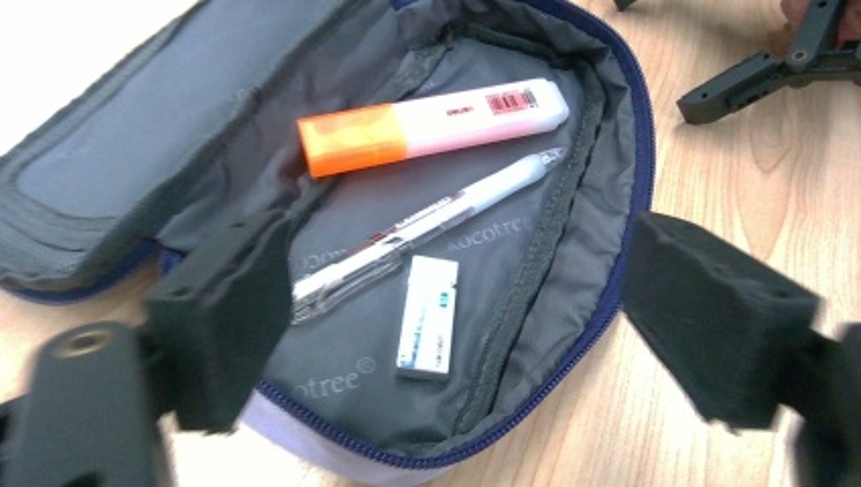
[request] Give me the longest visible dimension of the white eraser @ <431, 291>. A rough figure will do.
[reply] About 4 centimeters
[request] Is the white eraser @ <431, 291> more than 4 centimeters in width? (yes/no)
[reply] No
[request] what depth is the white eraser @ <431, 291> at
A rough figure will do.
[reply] About 16 centimeters
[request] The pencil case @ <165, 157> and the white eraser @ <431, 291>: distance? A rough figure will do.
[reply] About 11 centimeters
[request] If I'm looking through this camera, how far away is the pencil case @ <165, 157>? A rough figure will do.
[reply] About 16 centimeters
